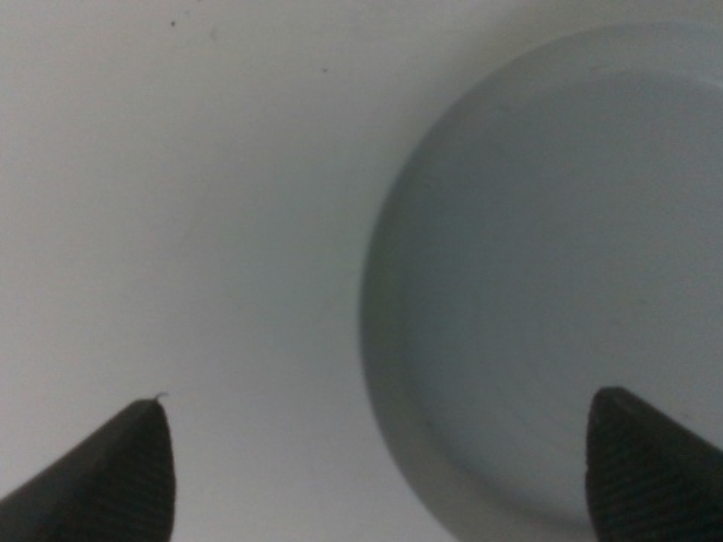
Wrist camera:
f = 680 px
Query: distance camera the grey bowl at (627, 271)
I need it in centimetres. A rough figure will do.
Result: 23 centimetres
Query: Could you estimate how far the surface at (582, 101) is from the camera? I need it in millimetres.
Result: 228 millimetres
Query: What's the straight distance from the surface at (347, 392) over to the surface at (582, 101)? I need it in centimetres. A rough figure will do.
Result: 13 centimetres
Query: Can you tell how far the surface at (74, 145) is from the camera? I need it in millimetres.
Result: 221 millimetres
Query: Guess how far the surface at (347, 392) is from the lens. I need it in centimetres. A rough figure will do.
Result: 23 centimetres
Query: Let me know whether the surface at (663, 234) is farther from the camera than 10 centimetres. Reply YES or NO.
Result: YES
